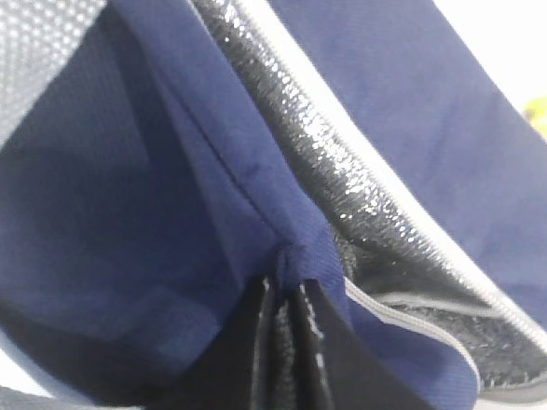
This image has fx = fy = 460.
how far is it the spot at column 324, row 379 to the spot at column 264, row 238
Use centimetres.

4.4cm

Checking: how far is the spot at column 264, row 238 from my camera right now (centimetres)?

11.7cm

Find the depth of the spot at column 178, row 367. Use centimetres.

13.9cm

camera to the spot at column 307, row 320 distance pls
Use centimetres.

10.0cm

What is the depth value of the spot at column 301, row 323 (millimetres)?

101mm

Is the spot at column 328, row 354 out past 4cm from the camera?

yep

